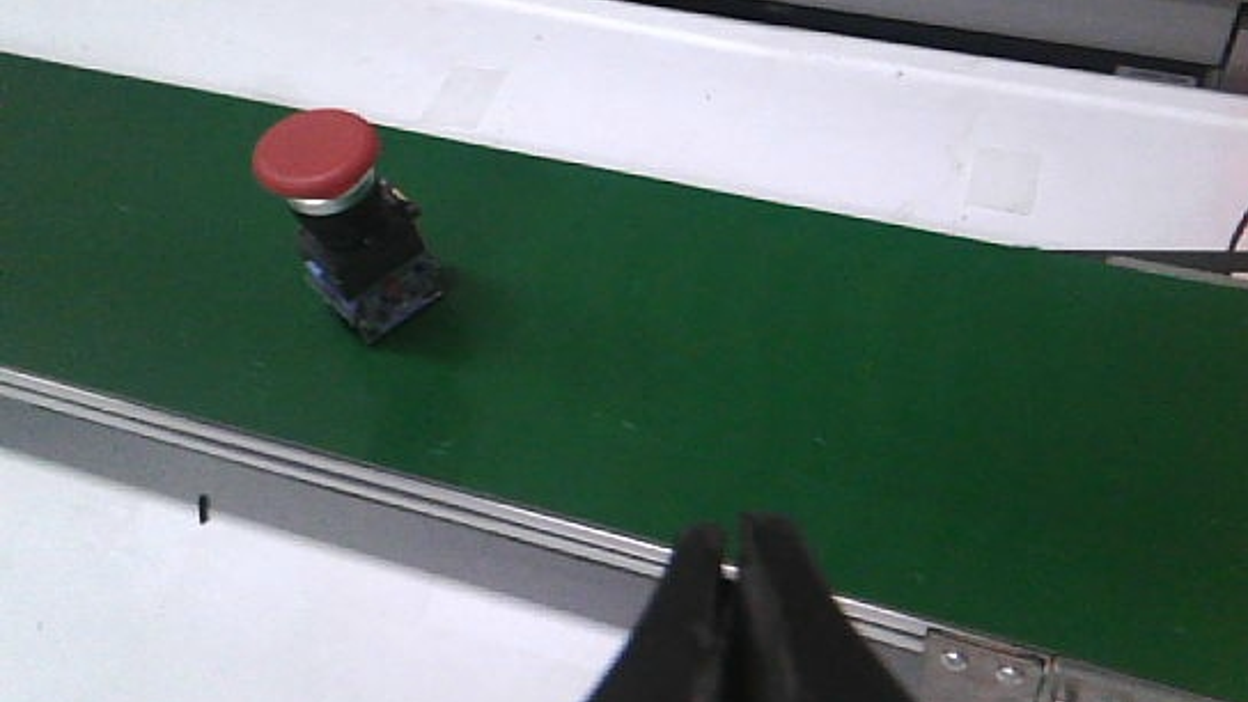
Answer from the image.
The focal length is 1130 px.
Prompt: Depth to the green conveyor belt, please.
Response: About 13.7 inches

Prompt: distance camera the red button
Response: About 13.3 inches

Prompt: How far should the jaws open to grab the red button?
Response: About 1.4 inches

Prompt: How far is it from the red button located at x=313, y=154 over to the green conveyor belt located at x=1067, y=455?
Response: About 9.7 inches

